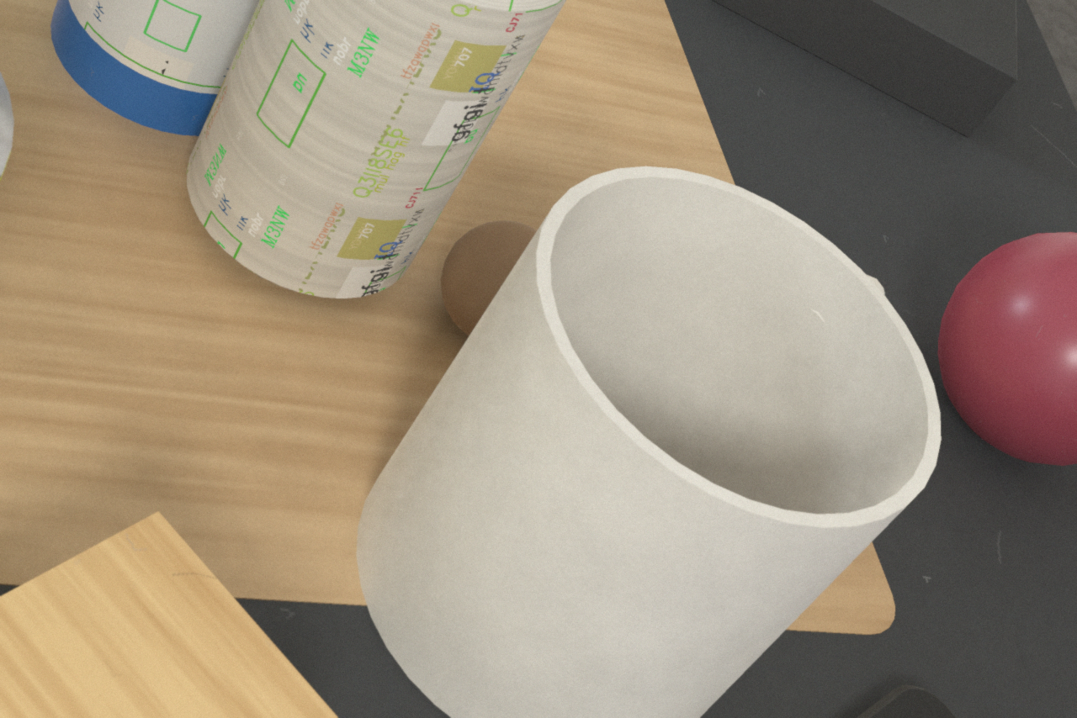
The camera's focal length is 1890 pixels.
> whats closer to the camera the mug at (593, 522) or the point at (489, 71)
the mug at (593, 522)
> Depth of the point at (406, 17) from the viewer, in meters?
0.392 m
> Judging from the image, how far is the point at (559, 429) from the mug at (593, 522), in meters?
0.019 m
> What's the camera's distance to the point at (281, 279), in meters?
0.447 m
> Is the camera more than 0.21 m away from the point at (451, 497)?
yep
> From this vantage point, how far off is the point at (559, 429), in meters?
0.348 m
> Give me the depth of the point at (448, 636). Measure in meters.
0.387 m
